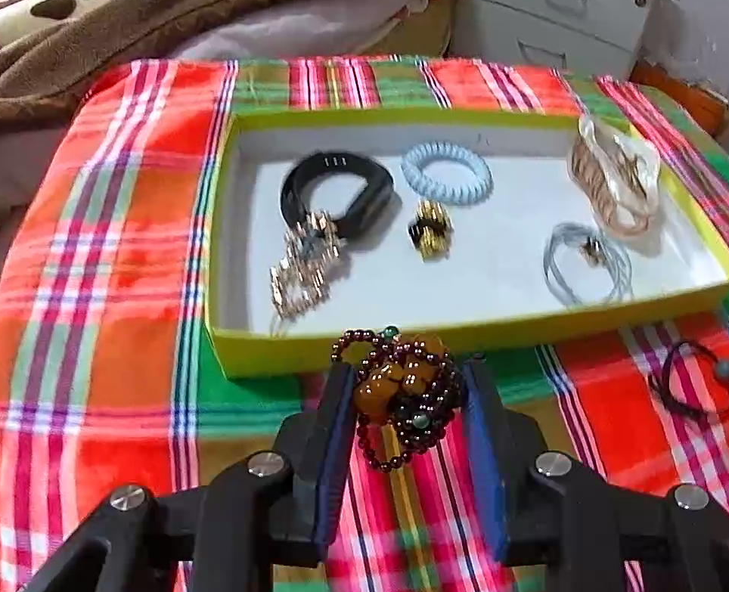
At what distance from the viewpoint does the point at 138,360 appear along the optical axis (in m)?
0.185

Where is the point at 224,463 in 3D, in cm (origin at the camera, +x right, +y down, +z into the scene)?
(-5.3, 6.4, 16.4)

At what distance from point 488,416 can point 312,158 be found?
195 mm

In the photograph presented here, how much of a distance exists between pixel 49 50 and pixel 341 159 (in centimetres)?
35.8

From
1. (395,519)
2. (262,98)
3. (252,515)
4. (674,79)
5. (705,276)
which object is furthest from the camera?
(674,79)

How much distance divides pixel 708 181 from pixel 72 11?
0.837 meters

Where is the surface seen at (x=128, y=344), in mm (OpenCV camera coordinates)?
(-105, 23, 189)

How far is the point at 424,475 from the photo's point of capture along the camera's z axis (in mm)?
169

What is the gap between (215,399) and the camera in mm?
179

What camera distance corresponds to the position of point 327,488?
78 mm

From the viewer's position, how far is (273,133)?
259 mm

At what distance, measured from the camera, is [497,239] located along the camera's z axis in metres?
0.243

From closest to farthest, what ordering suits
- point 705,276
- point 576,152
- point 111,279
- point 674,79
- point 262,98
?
point 111,279 < point 705,276 < point 576,152 < point 262,98 < point 674,79

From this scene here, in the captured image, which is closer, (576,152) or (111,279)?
(111,279)

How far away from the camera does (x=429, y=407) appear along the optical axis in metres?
0.112

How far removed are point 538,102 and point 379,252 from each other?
219mm

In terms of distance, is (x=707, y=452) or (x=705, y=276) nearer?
(x=707, y=452)

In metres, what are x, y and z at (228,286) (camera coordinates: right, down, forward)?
(-0.062, -0.003, 0.206)

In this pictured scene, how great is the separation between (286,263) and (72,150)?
0.195m

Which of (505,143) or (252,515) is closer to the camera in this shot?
(252,515)

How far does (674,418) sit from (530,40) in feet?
2.793

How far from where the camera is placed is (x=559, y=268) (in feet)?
0.764

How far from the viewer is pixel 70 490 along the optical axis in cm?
14.6
